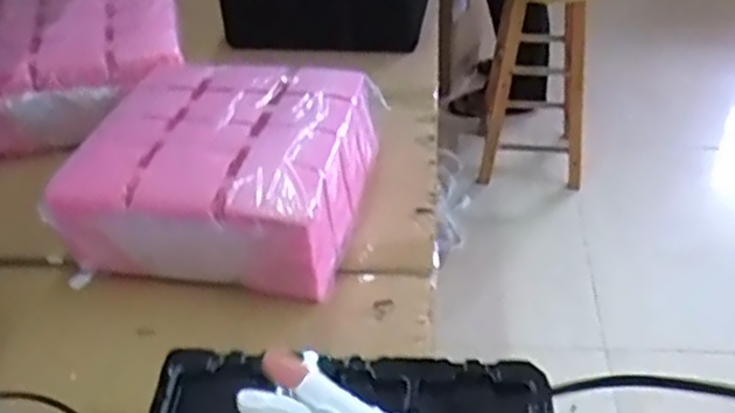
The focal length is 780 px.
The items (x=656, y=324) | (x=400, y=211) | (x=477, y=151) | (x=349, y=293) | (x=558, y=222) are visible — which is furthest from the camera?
(x=477, y=151)

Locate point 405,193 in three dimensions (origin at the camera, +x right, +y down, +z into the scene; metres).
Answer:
(0.049, -0.017, 0.999)

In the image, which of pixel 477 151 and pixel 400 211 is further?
pixel 477 151

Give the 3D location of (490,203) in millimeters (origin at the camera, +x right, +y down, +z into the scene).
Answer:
(326, -8, 2066)

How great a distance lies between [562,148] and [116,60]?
1.396m

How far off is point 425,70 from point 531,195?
2.859ft

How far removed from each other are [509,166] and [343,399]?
1.773 meters

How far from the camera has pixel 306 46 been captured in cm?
135.0

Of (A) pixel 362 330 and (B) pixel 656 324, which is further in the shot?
(B) pixel 656 324

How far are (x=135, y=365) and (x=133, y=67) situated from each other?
0.453 meters

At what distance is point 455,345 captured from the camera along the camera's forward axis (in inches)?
72.90

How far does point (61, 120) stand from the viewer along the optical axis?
1082 millimetres

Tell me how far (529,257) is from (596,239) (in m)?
0.176

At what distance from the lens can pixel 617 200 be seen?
1973 mm

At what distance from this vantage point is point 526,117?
223.3cm

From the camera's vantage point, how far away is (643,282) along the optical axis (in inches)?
73.04

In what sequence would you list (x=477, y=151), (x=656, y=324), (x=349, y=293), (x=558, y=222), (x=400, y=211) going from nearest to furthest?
(x=349, y=293), (x=400, y=211), (x=656, y=324), (x=558, y=222), (x=477, y=151)

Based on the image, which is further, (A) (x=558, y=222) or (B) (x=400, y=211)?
(A) (x=558, y=222)

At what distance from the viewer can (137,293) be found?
886 mm

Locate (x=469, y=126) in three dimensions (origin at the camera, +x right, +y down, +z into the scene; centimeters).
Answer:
(30.6, -24.0, 233.6)

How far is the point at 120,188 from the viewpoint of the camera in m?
0.821

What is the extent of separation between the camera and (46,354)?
2.744ft

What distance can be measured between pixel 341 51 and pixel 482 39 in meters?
1.213
